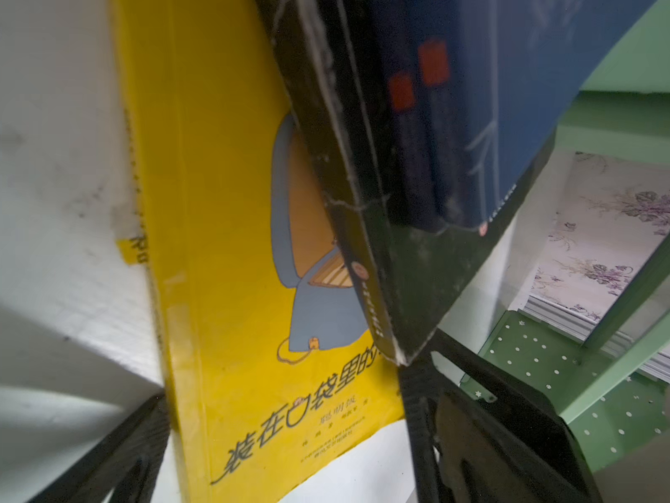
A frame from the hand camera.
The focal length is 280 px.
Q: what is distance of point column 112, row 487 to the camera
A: 0.064 metres.
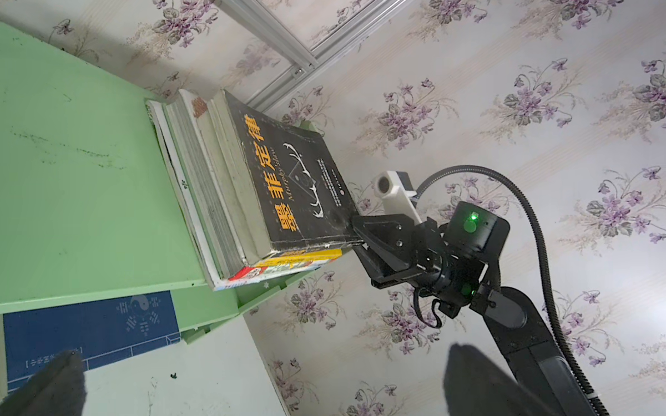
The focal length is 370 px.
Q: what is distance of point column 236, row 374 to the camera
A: 0.705 metres.
